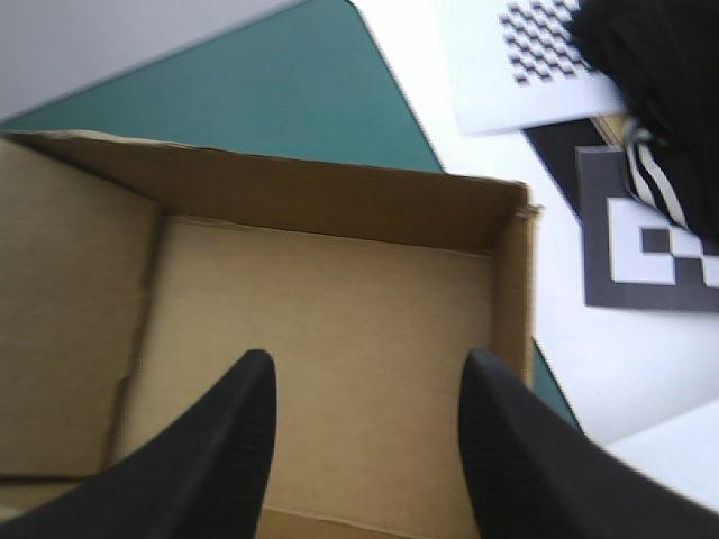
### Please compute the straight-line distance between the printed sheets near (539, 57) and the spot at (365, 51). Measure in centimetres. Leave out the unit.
13.4

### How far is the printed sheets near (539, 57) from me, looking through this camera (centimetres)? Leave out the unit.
42.9

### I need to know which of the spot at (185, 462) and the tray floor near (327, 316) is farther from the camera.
tray floor near (327, 316)

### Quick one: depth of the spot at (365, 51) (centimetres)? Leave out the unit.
41.8

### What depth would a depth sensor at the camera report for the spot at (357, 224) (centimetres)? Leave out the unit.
34.5

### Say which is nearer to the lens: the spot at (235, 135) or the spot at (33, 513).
spot at (33, 513)

